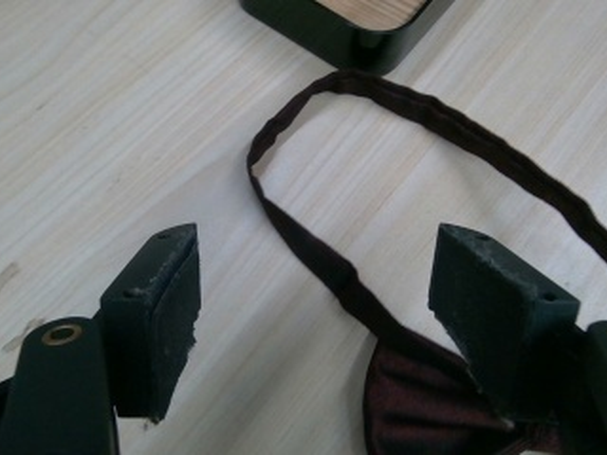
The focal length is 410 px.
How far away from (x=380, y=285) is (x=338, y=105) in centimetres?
8.7

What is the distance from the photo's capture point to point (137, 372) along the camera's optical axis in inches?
2.74

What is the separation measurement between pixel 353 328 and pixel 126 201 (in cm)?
11.0

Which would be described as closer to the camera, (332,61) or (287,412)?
(287,412)

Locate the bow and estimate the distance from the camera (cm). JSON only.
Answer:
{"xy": [418, 399], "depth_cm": 14.3}

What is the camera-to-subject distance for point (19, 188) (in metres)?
0.17

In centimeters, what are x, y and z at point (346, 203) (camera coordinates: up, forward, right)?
(1.0, 17.8, 1.8)

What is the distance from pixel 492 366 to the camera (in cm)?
8.1

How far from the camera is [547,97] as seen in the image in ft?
0.66

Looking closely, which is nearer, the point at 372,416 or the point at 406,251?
the point at 372,416

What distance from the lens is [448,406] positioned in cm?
14.3

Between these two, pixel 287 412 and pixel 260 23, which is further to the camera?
pixel 260 23

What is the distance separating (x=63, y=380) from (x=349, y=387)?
0.12 m

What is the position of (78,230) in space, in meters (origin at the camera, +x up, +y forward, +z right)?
(-0.001, 0.170, -0.096)

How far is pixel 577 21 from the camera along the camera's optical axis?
0.22 m

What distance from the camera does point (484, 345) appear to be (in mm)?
84

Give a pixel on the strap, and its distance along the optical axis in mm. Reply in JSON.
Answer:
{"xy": [306, 249], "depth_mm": 167}

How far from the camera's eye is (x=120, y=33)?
0.20 metres

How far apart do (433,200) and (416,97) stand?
0.05m
